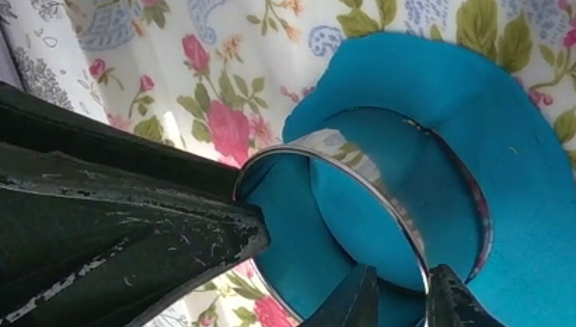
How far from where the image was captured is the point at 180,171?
0.636 feet

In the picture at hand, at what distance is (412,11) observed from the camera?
16.2cm

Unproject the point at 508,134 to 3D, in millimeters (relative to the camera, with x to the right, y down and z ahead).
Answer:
(57, -8, 151)

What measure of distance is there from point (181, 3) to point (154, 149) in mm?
64

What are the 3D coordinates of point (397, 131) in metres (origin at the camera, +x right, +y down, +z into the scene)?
(0.031, -0.009, 0.168)

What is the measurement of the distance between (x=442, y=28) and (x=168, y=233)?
92 mm

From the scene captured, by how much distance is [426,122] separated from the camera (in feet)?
0.549

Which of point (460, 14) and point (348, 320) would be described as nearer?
point (348, 320)

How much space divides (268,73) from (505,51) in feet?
0.295

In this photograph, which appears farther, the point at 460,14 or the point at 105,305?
the point at 105,305

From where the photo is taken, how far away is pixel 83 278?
0.558ft

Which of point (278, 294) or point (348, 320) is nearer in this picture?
point (348, 320)

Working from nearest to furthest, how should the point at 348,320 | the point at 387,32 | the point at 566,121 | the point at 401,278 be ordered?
the point at 348,320 → the point at 566,121 → the point at 387,32 → the point at 401,278

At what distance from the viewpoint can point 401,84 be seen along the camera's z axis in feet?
0.558

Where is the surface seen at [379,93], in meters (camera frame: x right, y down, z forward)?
(0.027, -0.020, 0.177)

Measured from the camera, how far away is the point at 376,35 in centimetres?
17.2

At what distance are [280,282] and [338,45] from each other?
0.078 m

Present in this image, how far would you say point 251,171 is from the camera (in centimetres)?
18.2

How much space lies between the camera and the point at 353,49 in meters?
0.180

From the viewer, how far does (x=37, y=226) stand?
16.2 cm

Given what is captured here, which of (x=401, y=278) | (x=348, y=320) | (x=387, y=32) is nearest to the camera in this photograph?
(x=348, y=320)

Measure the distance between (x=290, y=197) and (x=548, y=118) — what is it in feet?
0.289

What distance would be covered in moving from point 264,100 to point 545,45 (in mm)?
107
